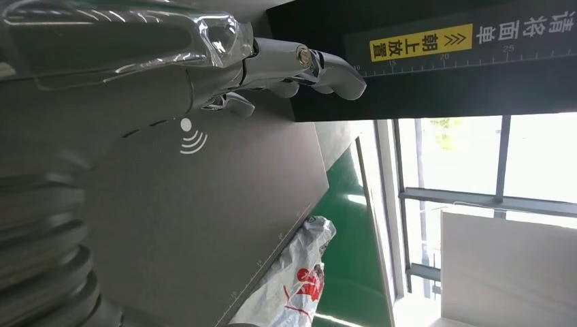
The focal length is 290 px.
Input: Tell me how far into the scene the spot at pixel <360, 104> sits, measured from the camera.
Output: 33 centimeters
